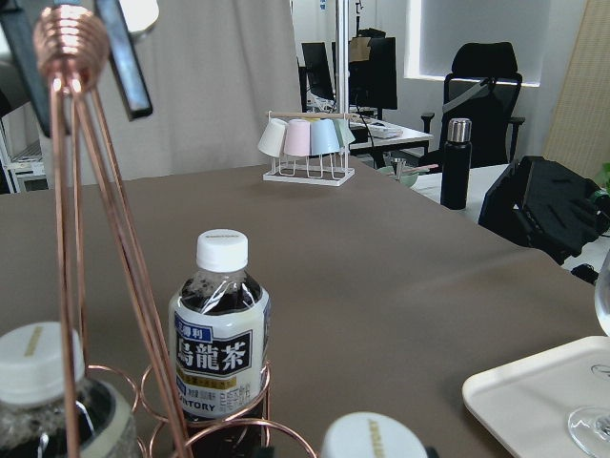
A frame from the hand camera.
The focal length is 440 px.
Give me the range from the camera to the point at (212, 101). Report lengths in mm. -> I'd estimate 1860 millimeters.
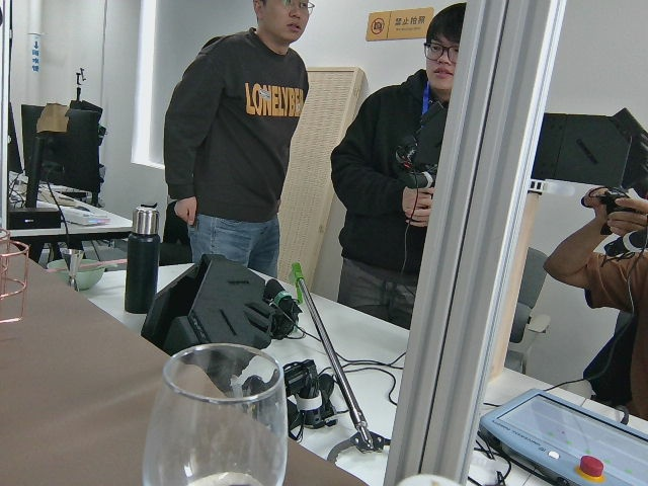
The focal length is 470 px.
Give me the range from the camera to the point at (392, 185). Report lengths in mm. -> I'd estimate 1368 millimeters.
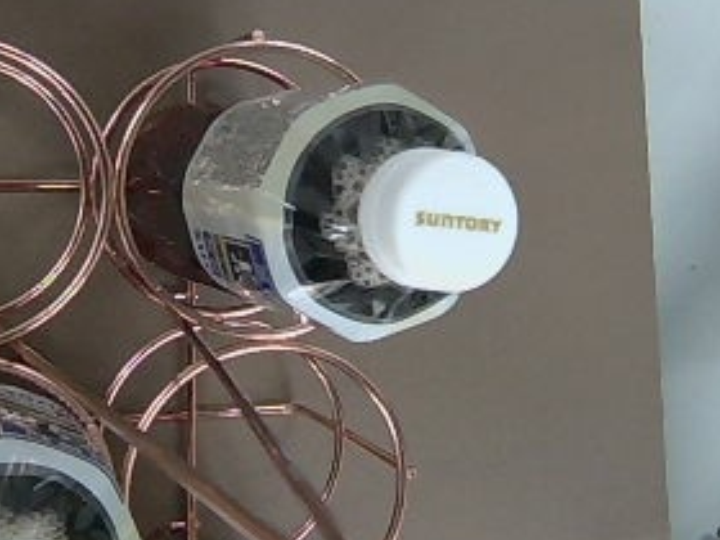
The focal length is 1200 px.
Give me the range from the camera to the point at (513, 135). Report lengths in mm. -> I'd estimate 496 millimeters.
